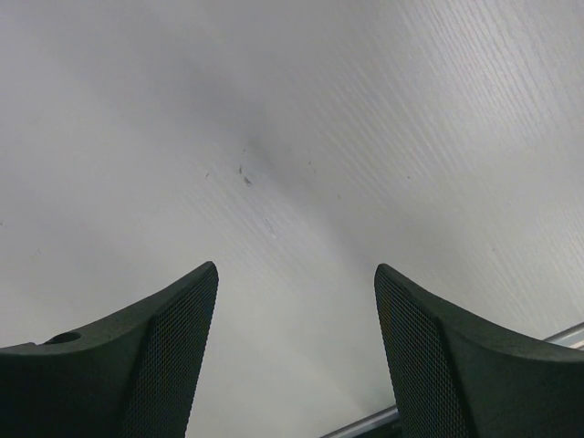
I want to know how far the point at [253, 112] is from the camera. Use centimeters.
It's about 21.5 cm away.

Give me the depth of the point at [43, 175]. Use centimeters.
Depth: 24.2 cm.

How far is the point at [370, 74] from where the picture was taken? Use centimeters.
Depth: 20.1 cm.

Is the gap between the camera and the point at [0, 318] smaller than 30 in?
yep

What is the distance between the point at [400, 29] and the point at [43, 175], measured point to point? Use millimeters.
I'd say 247 mm.

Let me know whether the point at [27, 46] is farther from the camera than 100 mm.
yep

